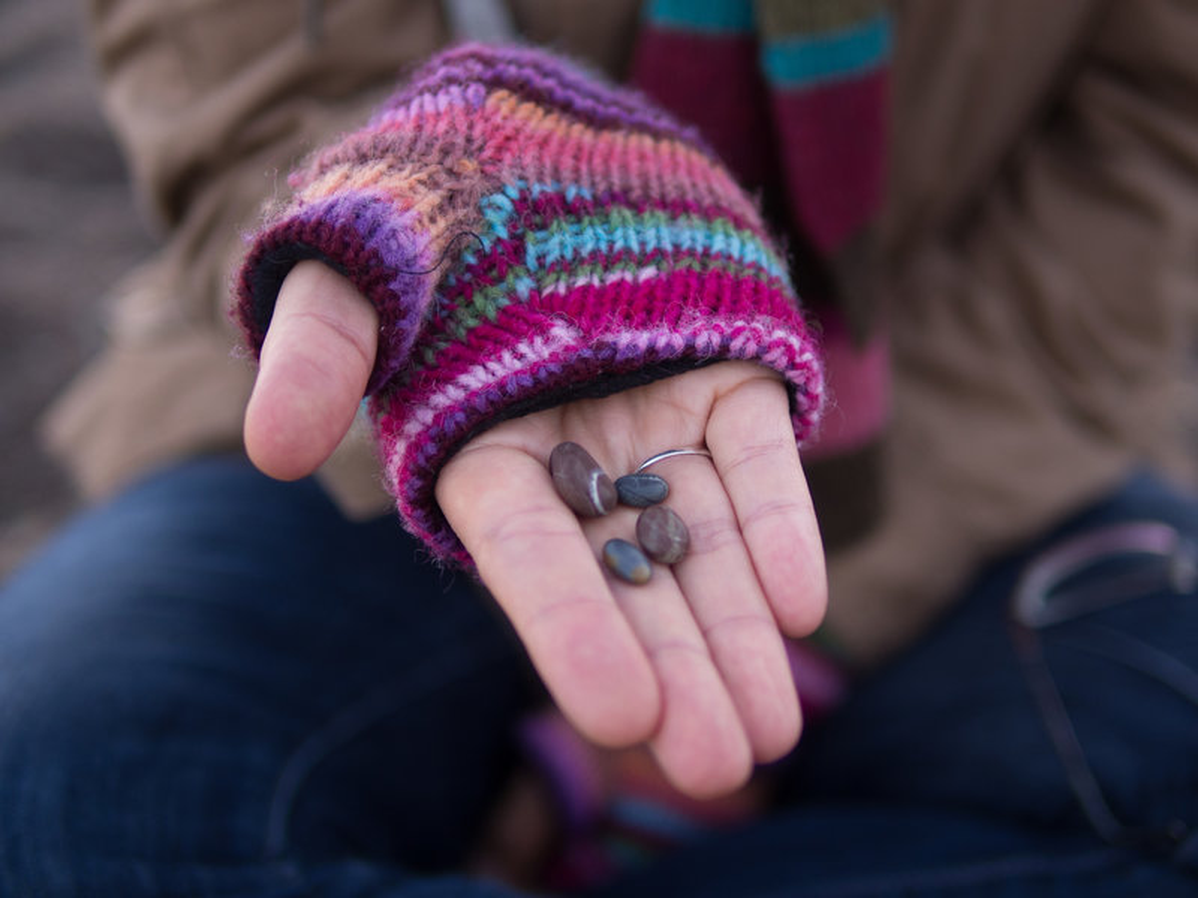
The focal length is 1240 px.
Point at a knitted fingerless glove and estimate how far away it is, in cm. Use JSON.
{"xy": [529, 256], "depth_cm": 30.2}
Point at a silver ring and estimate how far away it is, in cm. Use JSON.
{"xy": [670, 455], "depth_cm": 29.9}
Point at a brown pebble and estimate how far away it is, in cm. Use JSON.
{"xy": [581, 481], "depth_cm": 28.3}
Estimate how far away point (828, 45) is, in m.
0.37
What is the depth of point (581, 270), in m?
0.30
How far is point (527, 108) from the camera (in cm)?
32.3
